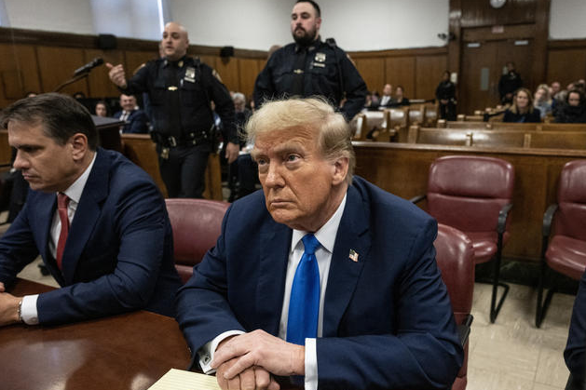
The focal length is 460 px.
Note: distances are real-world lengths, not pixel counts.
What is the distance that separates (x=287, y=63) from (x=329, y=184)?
249cm

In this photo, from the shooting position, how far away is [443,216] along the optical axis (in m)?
3.07

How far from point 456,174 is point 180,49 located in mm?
2204

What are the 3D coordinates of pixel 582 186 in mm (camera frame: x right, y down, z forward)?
(1708, -49, 2696)

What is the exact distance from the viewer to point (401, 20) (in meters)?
12.7

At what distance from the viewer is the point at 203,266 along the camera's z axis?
1.36 meters

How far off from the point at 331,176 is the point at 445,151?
8.03 feet

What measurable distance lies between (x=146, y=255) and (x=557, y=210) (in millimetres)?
2471

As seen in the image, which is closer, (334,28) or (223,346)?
(223,346)

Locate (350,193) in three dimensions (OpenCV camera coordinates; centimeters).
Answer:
(15, 0, 124)

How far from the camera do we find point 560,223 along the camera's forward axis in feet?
9.17

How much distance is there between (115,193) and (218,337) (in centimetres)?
71

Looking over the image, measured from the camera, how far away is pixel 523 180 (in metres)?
3.16

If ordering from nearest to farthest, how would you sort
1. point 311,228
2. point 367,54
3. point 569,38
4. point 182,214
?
point 311,228 < point 182,214 < point 569,38 < point 367,54

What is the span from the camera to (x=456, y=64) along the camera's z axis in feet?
40.1

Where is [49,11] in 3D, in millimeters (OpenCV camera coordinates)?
(-4433, -3347, 8584)

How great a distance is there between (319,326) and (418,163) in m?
2.57

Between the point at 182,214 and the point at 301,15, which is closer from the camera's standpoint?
the point at 182,214

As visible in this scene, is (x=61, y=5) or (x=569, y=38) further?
(x=569, y=38)

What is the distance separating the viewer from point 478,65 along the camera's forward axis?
12141mm

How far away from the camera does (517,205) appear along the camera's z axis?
3200mm

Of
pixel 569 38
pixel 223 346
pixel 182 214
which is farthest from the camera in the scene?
pixel 569 38

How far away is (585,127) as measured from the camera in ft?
17.2
